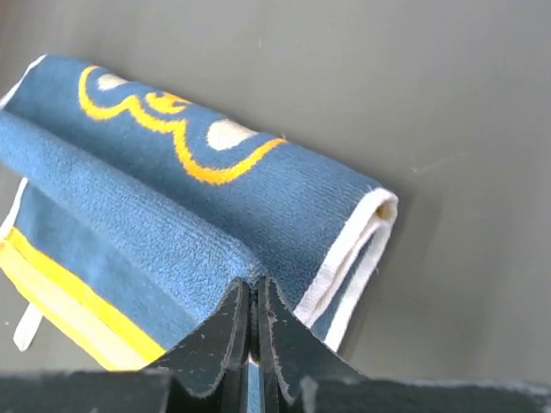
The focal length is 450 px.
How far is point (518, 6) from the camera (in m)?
0.172
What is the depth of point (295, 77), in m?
0.221
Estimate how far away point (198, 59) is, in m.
0.258
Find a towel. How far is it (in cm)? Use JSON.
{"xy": [150, 201], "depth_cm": 17.7}
